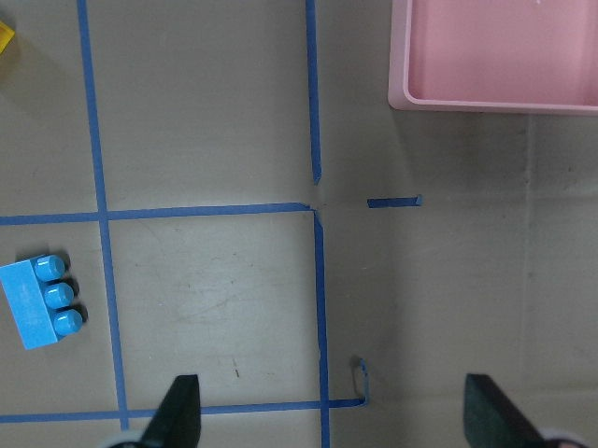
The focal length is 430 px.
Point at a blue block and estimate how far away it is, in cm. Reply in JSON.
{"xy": [38, 299], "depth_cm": 46.7}
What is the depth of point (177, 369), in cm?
51.2
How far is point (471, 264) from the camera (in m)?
0.502
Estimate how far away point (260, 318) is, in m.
0.505
